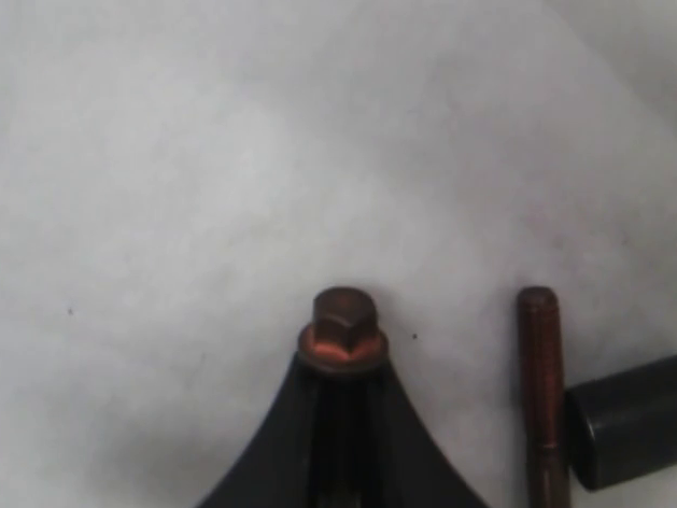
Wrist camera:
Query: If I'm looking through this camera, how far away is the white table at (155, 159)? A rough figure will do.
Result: 11 centimeters
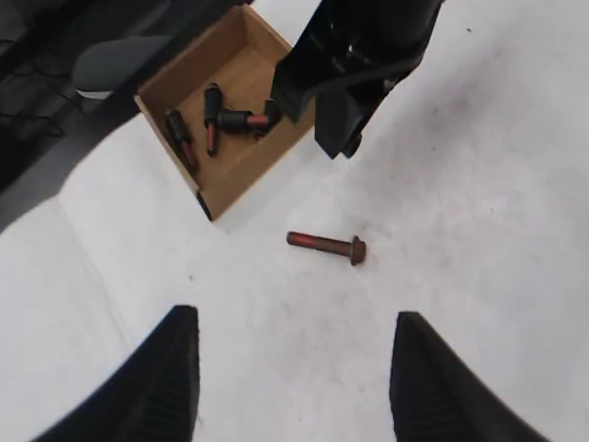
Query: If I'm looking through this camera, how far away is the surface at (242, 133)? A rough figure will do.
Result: 46 centimeters
